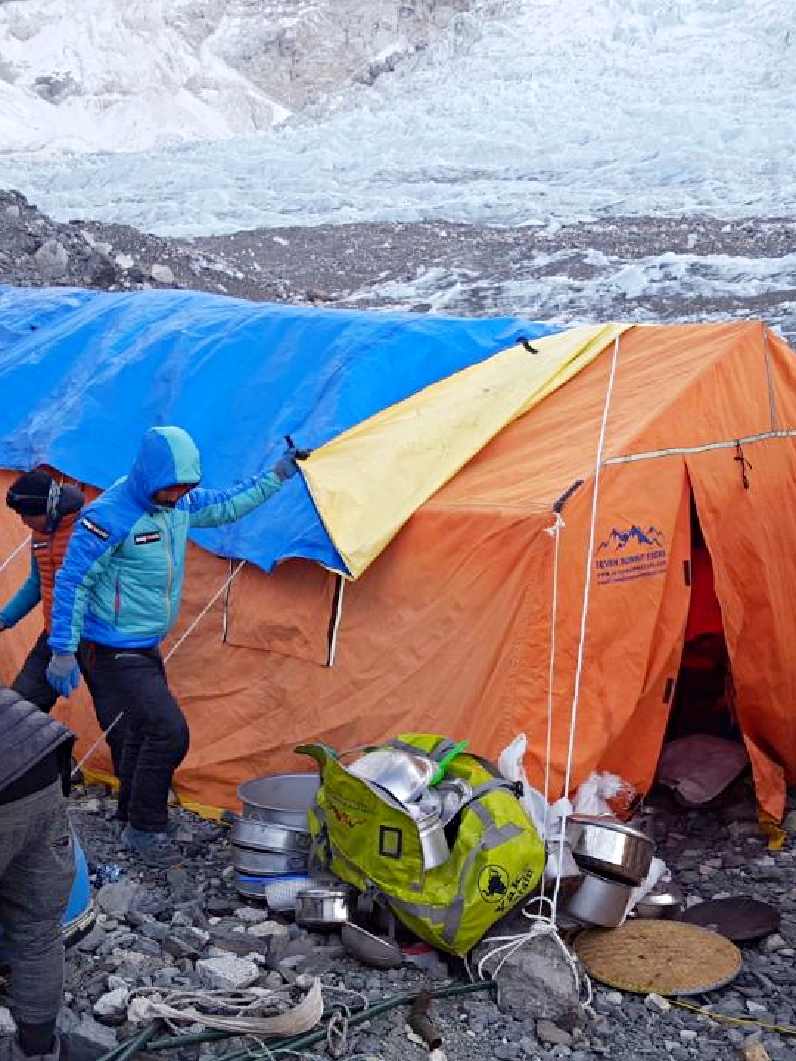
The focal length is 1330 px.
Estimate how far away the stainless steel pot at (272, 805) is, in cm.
573.4
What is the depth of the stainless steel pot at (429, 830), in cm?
474.2
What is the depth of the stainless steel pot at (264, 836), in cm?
535.5
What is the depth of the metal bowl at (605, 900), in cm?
503.5
